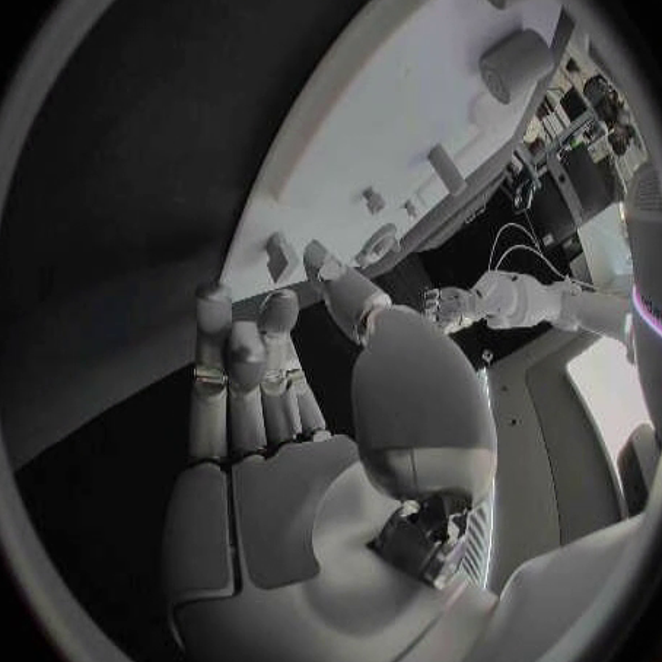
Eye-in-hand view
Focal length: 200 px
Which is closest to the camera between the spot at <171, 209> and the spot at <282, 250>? spot at <171, 209>
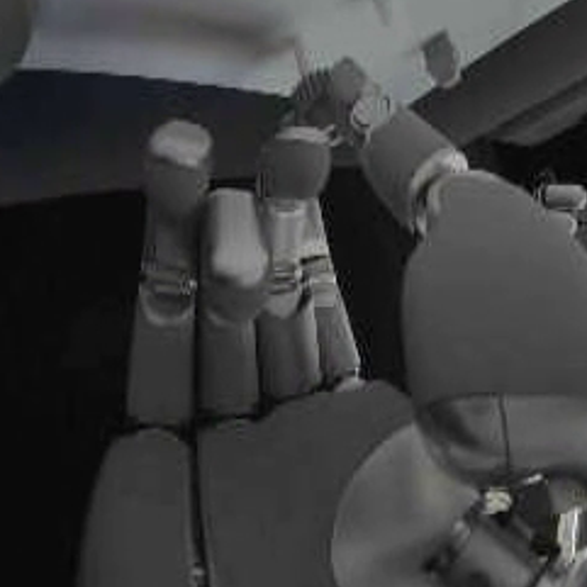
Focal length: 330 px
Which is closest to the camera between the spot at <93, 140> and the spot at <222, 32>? spot at <222, 32>
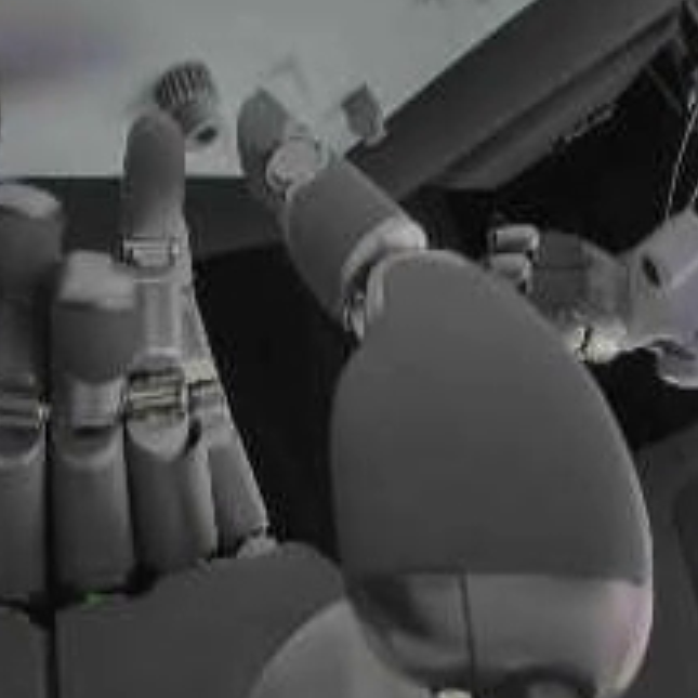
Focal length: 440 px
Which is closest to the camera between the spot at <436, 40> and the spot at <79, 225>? spot at <79, 225>
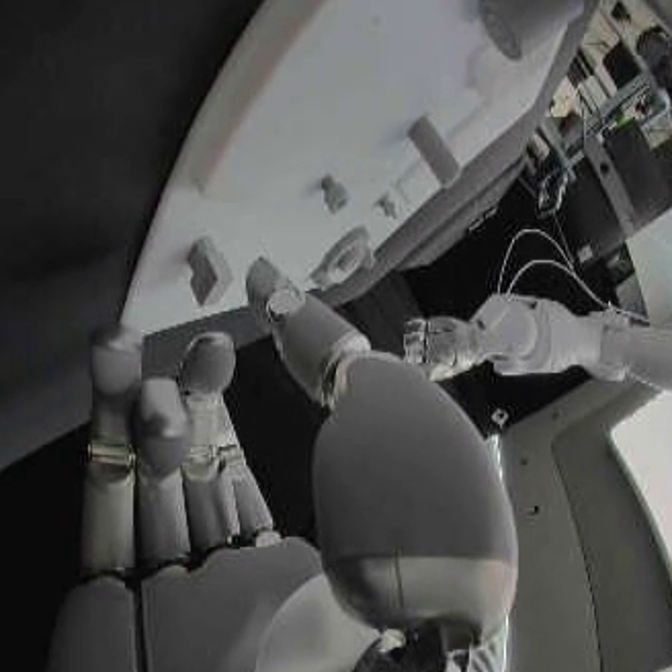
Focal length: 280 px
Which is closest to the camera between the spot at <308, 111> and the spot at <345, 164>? spot at <308, 111>
